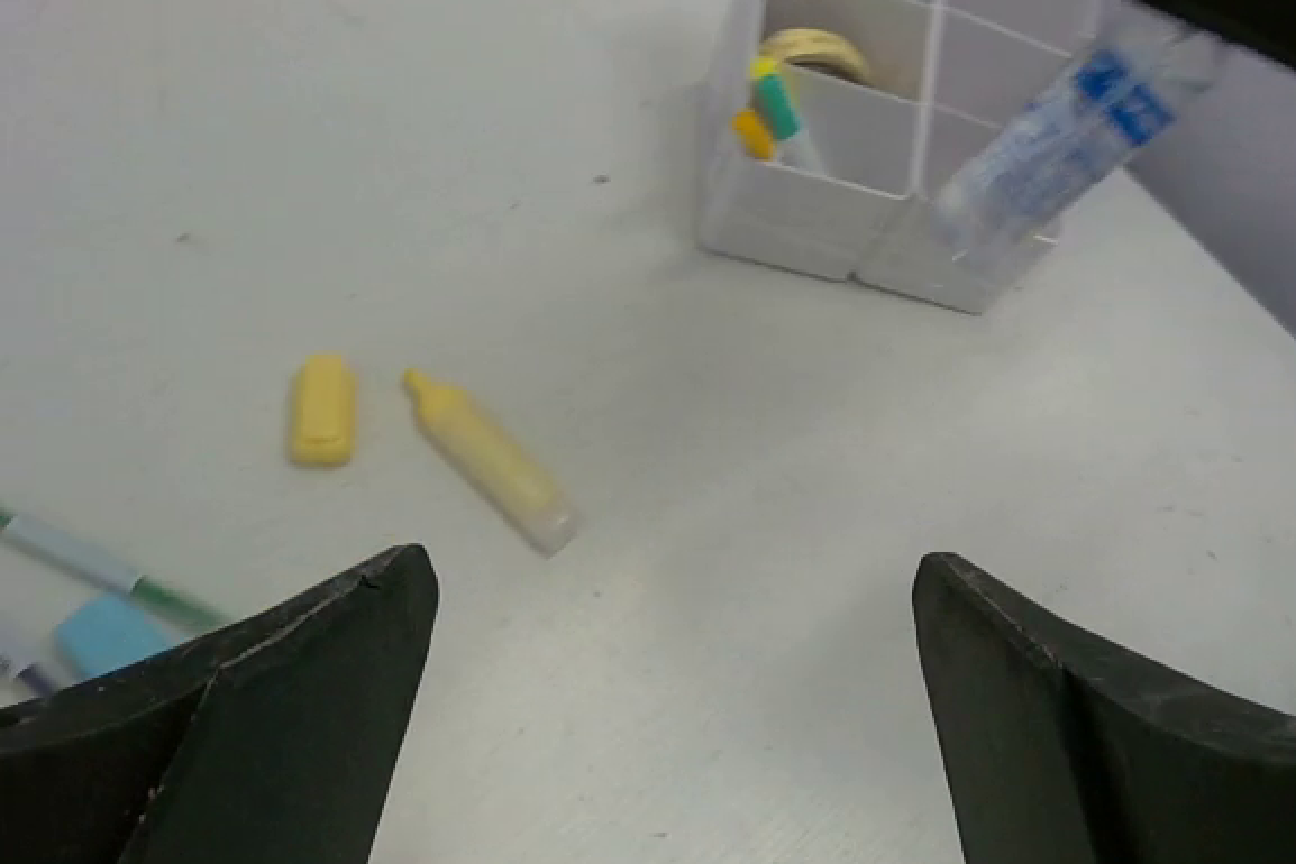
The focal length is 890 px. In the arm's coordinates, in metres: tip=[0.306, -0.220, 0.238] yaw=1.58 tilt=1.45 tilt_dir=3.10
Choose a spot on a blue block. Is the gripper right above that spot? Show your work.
Blue block: at (106, 636)
Going straight down, the gripper lands at: (502, 808)
Offset right in the image: about -0.141 m
Offset up in the image: about 0.043 m
Image right, in the arm's axes = (cos(yaw), sin(yaw)) = (cos(1.58), sin(1.58)) = (-0.009, 1.000)
Image up, in the arm's axes = (-sin(yaw), cos(yaw)) = (-1.000, -0.009)
Move = offset right * image right + offset up * image up = -0.141 * (-0.009, 1.000) + 0.043 * (-1.000, -0.009) = (-0.042, -0.141) m
Target = tip + move = (0.306, -0.220) + (-0.042, -0.141) = (0.264, -0.361) m
Distance to move = sqrt((-0.042)^2 + (-0.141)^2) = 0.147 m
Lined up (within 0.02 m)? 0.147 >= 0.02, so no
